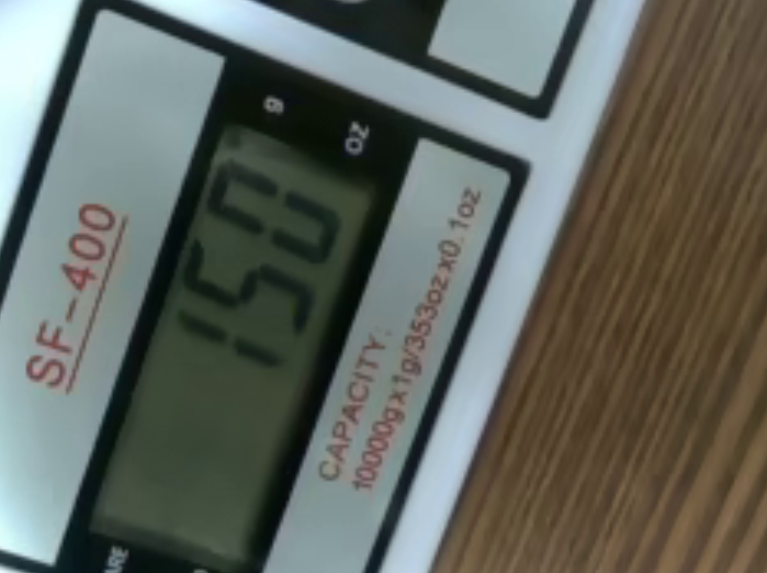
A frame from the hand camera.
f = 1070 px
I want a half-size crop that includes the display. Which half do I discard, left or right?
right

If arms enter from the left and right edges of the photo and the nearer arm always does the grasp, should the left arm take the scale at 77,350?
yes

